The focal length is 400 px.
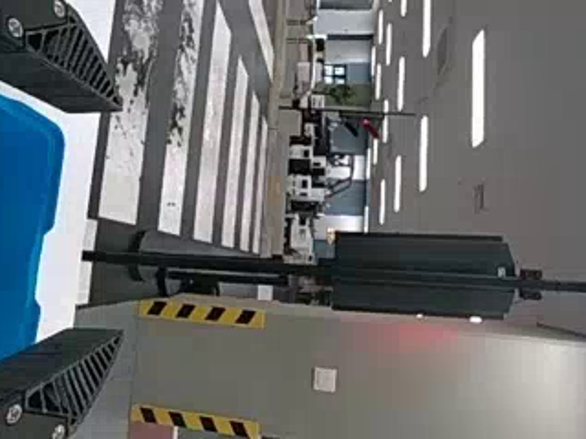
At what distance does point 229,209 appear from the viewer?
4.57 m

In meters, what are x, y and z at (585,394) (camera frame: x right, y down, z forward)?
(1.500, 0.904, 2.150)

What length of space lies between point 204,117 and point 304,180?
6017 millimetres

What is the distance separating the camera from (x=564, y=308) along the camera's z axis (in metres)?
2.69

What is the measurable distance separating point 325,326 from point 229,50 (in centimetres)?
313.0

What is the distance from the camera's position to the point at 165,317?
93.39 inches

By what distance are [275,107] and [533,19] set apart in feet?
13.78

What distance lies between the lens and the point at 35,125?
402mm

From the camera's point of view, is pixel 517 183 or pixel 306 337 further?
pixel 517 183

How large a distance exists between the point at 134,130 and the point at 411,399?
2158 mm

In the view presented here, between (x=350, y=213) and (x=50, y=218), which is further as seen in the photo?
(x=350, y=213)

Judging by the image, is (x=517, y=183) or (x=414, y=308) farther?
(x=517, y=183)

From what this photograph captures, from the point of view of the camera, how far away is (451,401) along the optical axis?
7.196 feet

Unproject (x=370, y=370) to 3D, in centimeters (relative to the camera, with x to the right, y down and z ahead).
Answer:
(42.7, 84.3, 224.7)

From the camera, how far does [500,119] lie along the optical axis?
153.35 inches

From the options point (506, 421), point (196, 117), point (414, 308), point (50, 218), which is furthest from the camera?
point (196, 117)

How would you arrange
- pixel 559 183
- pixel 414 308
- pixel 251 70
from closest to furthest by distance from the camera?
pixel 414 308 → pixel 559 183 → pixel 251 70

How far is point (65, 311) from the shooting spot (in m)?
0.57

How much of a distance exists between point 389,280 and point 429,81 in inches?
237.32

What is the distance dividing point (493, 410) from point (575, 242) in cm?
122.1

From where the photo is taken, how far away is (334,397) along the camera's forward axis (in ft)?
7.35

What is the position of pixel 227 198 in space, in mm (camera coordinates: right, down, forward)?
(-734, -235, 4408)

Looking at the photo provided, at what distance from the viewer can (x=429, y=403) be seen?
2.20 m
